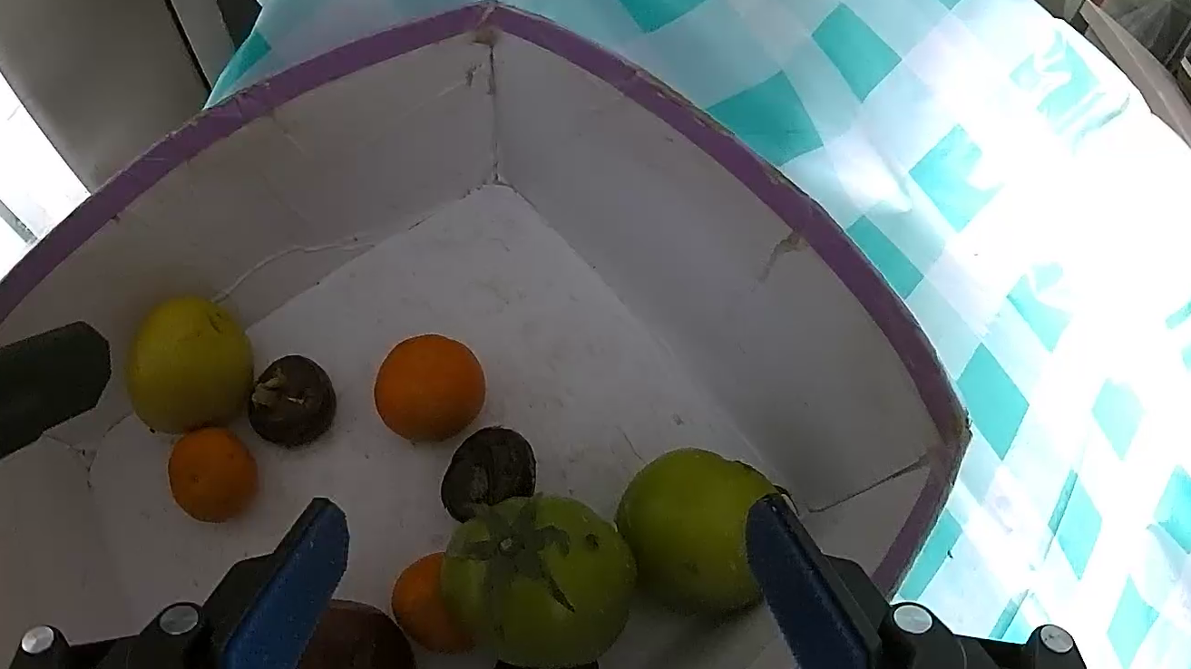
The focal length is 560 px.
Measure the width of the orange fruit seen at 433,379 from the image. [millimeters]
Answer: 45 millimeters
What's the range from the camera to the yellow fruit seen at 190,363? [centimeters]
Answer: 19.7 centimeters
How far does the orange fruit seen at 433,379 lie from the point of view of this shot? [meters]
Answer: 0.214 meters
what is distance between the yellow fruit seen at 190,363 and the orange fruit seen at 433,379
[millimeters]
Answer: 104 millimeters
